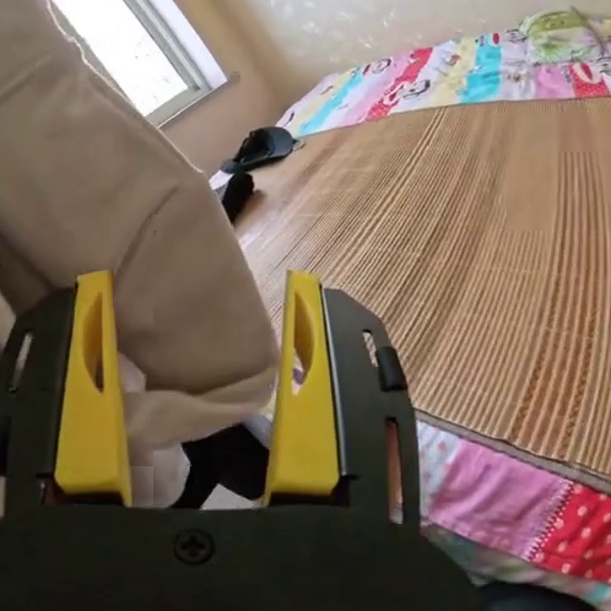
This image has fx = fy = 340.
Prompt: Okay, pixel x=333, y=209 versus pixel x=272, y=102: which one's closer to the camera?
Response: pixel x=333, y=209

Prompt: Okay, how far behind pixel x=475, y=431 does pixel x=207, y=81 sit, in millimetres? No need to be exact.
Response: 1425 mm

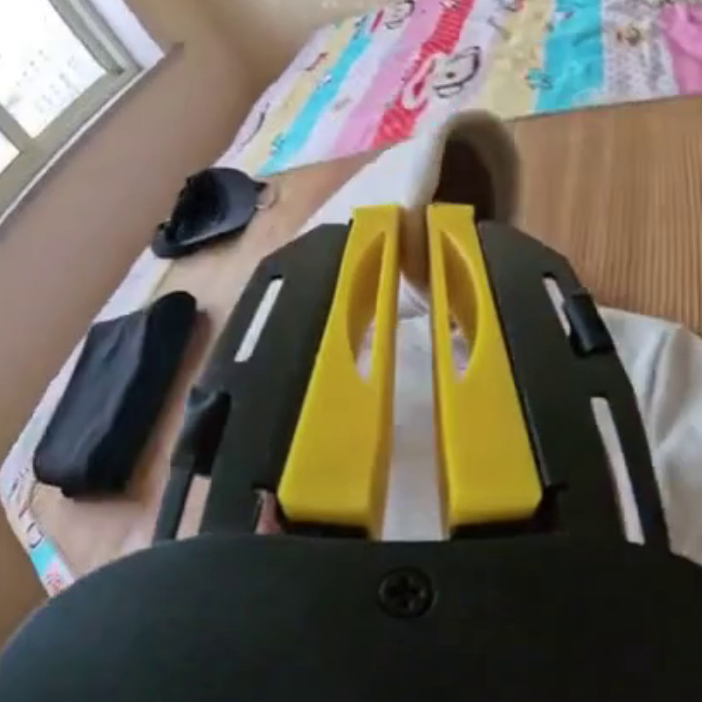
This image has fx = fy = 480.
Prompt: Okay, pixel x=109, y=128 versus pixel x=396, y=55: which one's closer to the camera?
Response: pixel x=396, y=55

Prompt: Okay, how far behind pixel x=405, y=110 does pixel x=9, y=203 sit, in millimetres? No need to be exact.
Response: 433 mm

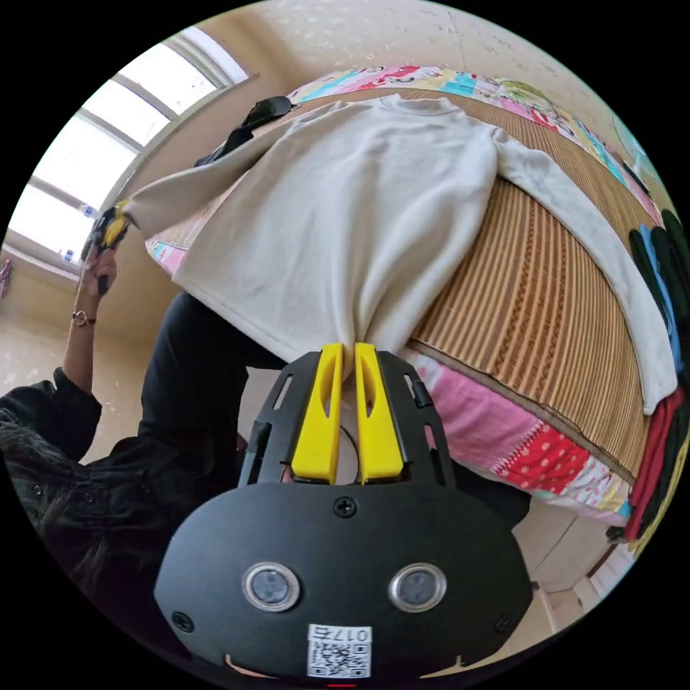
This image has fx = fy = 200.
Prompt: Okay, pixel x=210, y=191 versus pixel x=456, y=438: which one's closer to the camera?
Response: pixel x=456, y=438

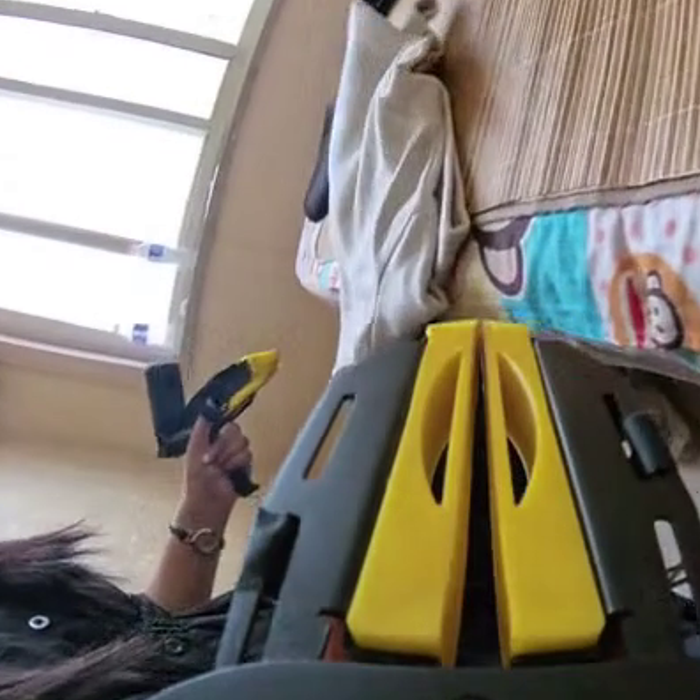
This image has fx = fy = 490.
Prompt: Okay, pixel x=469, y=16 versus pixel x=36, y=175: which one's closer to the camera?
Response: pixel x=469, y=16

